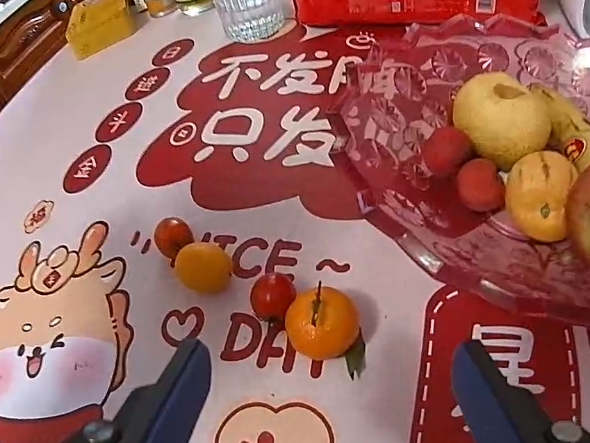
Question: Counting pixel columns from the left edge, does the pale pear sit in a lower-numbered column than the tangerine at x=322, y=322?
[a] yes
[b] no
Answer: [b]

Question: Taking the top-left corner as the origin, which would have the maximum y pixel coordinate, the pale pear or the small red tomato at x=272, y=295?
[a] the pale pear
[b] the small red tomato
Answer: [b]

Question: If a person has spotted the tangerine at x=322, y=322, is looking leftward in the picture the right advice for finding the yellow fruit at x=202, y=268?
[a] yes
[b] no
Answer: [a]

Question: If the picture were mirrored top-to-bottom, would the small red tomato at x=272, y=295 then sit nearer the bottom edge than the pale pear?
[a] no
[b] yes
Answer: [a]

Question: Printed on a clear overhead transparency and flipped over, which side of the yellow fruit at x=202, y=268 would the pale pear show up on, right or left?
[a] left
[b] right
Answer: [a]

